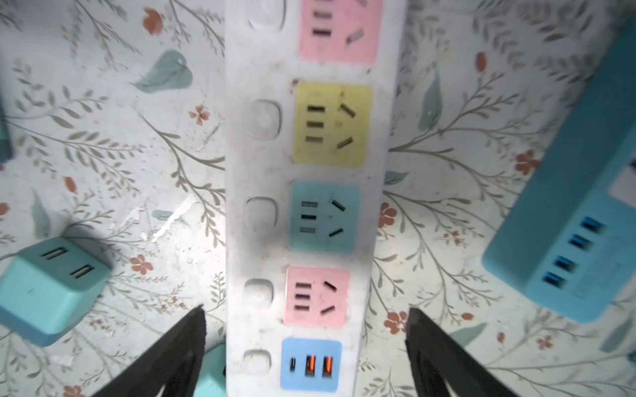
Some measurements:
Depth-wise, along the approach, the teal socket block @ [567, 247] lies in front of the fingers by 2.7 cm.
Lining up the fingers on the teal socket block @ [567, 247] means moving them 13.5 cm to the right and 1.3 cm up.
